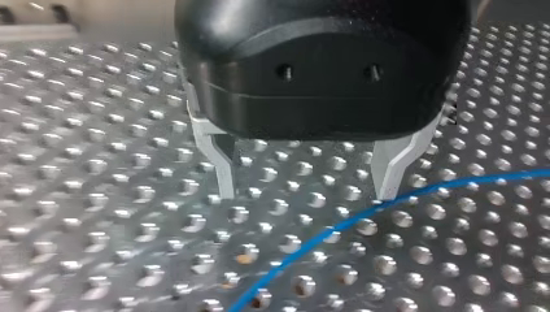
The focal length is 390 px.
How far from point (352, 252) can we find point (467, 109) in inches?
5.58

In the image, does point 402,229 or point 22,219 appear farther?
point 402,229

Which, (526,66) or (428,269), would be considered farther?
(526,66)

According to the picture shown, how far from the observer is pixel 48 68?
22.4 centimetres

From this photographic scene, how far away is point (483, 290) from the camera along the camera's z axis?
18.0 centimetres

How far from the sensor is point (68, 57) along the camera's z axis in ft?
0.759

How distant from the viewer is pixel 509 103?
0.270m

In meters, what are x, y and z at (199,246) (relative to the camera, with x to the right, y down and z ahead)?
(-0.035, 0.034, 0.171)

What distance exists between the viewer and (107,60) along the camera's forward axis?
0.771ft

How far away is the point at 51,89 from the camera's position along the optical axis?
0.214m

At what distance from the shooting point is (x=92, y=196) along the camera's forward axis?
0.178 m

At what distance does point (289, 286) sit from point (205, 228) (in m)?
0.045

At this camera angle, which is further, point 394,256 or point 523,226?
point 523,226

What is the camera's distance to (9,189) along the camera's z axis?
17.4 centimetres

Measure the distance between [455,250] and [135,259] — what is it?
5.81 inches

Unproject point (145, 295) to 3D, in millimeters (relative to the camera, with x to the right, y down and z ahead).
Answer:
(-52, 50, 155)

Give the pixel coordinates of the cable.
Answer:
[337, 228]

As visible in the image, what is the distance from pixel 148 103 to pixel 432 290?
173 millimetres
